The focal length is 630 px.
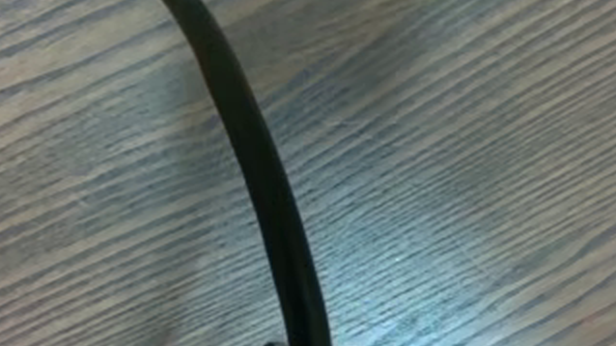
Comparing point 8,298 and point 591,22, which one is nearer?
point 591,22

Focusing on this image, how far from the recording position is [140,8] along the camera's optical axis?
0.563ft

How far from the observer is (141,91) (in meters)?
0.180

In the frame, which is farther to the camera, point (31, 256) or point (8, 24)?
point (31, 256)

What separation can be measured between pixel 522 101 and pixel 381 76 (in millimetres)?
44

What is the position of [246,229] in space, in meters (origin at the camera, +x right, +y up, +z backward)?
(-0.019, -0.017, -0.196)

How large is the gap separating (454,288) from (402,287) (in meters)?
0.018

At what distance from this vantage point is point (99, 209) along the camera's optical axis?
19.1cm

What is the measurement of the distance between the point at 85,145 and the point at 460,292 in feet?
0.418

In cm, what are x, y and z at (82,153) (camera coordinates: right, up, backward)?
(-6.6, 0.6, -18.5)

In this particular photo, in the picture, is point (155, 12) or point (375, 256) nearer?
point (155, 12)

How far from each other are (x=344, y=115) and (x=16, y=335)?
0.414 ft

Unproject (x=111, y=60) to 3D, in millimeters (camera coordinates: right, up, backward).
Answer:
(-55, 32, -176)

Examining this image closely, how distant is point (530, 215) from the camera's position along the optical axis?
20.0cm

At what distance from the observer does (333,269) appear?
0.665ft

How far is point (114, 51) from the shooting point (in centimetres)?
17.5

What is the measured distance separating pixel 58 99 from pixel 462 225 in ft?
0.419

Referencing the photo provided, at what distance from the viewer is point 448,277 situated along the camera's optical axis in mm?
207

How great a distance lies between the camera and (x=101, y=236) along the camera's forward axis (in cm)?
19.4

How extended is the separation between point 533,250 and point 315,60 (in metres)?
0.096

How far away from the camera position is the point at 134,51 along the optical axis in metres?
0.176
